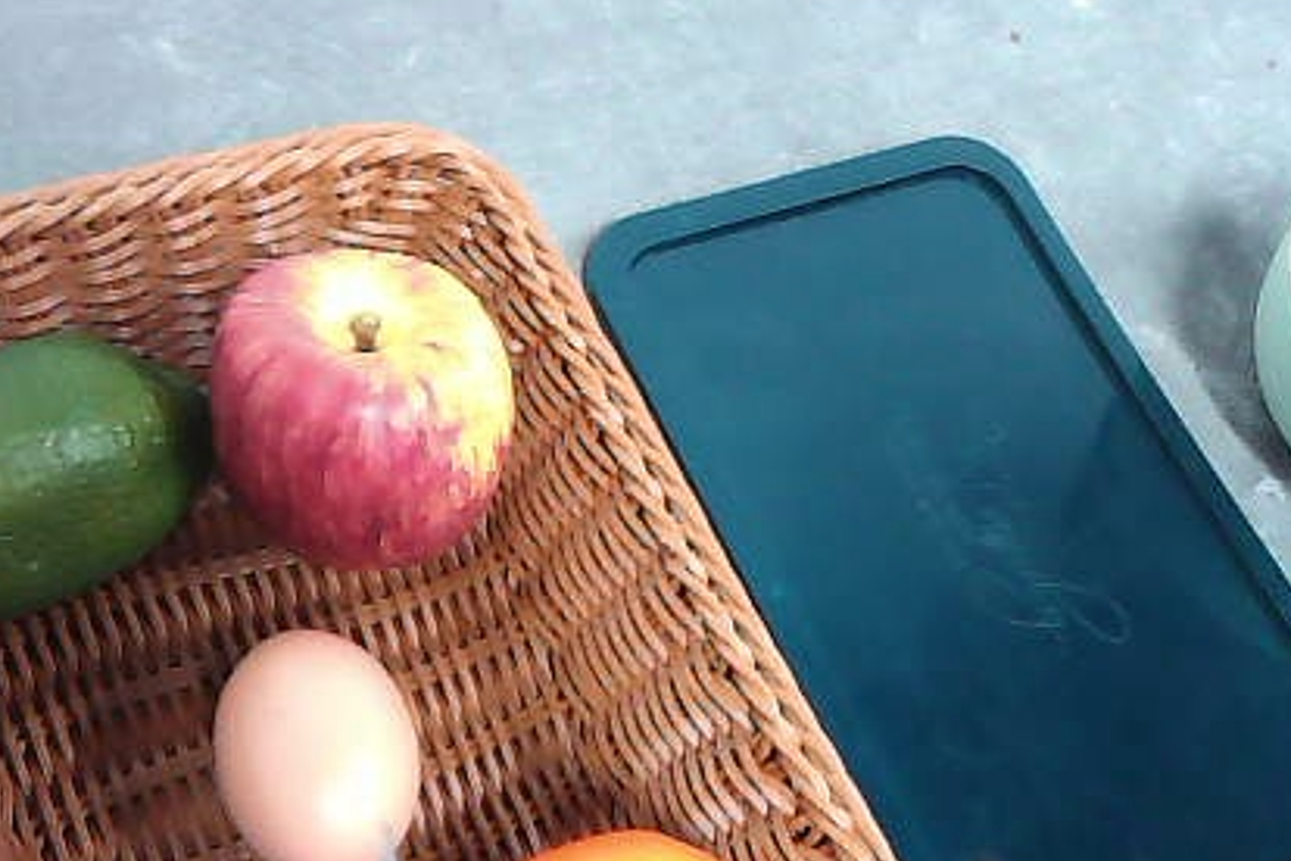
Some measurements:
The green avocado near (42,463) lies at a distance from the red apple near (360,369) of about 7 cm.
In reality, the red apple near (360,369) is 7 cm wide.
